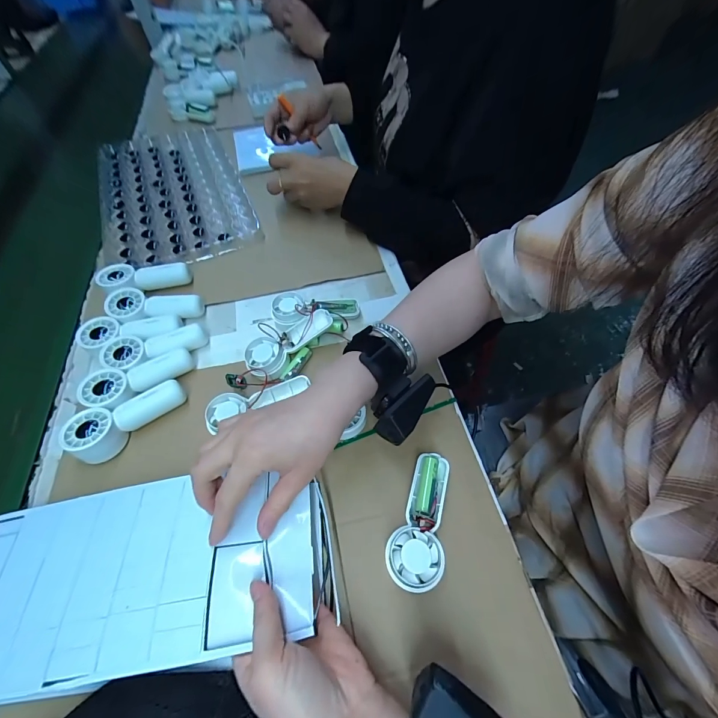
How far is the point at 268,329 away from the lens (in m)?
0.396

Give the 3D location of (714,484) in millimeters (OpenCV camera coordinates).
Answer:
(180, 64, 169)

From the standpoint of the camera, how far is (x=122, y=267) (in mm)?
455

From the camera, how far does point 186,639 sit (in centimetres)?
22.1

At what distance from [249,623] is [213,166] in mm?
709

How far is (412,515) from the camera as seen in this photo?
28.9 centimetres

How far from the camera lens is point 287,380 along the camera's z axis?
0.373 meters

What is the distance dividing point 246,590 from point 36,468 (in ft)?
0.900

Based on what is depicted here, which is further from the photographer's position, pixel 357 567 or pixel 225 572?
pixel 357 567

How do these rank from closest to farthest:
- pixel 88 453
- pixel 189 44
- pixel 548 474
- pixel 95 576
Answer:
pixel 95 576
pixel 88 453
pixel 548 474
pixel 189 44

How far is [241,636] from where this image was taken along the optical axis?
0.732 ft

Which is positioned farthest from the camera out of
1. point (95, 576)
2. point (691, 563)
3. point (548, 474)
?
point (548, 474)

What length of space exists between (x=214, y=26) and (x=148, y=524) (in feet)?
4.421

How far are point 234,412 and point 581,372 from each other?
48.22 inches

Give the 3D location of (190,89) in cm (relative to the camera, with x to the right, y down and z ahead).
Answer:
(-37.4, -59.7, 75.0)

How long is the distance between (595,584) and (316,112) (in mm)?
751

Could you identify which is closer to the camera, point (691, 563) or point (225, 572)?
point (691, 563)

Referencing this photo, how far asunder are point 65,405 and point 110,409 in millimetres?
86

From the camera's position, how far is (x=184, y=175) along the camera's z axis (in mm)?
609

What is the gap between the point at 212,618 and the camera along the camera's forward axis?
0.231 meters

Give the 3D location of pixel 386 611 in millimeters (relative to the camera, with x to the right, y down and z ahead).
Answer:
(23, 213, 280)

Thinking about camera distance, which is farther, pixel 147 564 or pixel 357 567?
pixel 357 567

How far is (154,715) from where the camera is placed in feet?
0.705
